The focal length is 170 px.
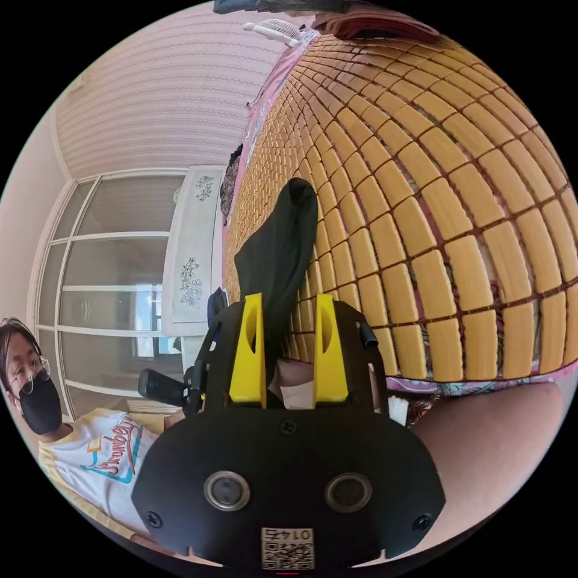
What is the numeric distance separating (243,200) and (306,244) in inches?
23.53

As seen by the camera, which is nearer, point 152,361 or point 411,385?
point 411,385

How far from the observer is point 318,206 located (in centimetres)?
17.6

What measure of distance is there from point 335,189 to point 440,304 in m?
0.14

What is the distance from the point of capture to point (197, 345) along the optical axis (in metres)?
1.24

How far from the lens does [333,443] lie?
0.127 feet

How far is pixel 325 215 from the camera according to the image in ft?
0.54

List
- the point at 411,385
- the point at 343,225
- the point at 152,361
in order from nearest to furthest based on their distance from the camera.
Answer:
the point at 411,385
the point at 343,225
the point at 152,361

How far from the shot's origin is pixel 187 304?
1.22 m

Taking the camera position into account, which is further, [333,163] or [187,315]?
[187,315]

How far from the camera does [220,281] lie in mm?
1337

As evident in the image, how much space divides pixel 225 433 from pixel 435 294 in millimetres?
117

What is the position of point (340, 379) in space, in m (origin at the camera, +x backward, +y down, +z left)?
(-0.064, 0.035, -0.022)

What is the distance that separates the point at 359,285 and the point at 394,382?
0.09m

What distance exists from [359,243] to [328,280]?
0.160ft

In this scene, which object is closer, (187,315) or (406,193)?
(406,193)

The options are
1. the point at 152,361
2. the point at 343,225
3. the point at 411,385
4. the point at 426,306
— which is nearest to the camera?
the point at 426,306

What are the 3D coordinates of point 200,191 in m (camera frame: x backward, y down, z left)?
(-1.398, -1.050, 0.906)

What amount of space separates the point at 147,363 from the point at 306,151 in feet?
5.76

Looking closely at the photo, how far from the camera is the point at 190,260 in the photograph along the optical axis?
4.199 ft

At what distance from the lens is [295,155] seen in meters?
0.23

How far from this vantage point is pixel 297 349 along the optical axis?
21.8 centimetres

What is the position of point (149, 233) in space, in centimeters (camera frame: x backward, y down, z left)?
(-124.2, -59.5, 135.2)
